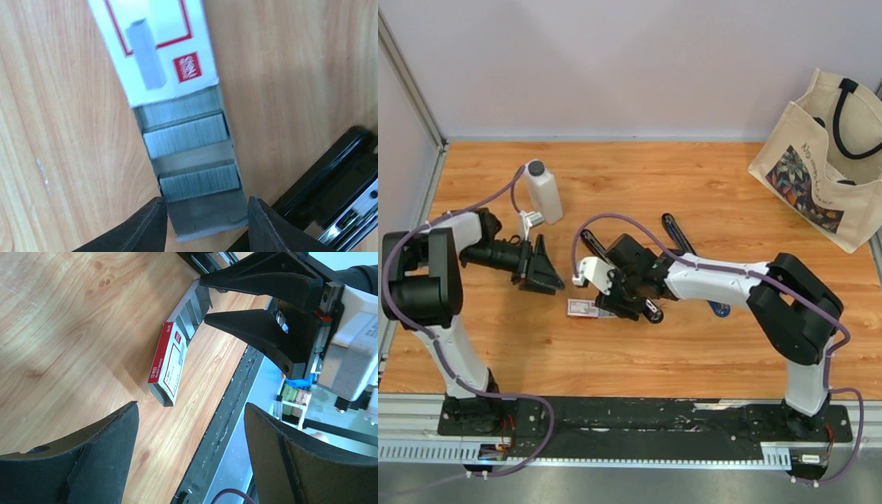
Would you need to slide right to line up with the staples at 152,37? True or false? Answer: False.
Give me the range from the camera to the staples at 152,37. I need it in inches. Answer: 4.6 inches, roughly.
